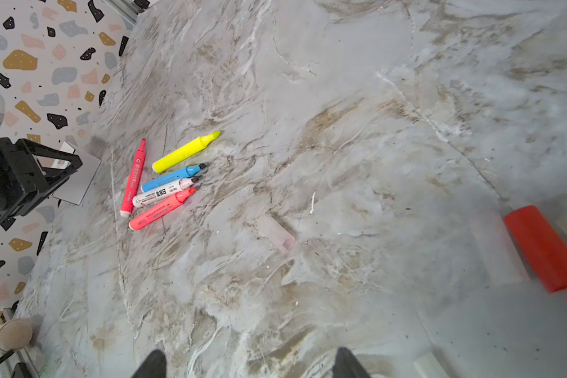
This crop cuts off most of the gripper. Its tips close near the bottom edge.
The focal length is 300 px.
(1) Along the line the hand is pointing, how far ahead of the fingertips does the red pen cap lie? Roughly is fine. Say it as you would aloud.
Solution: Six centimetres.
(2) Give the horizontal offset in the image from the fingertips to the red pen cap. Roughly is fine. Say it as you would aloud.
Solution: Fourteen centimetres to the right.
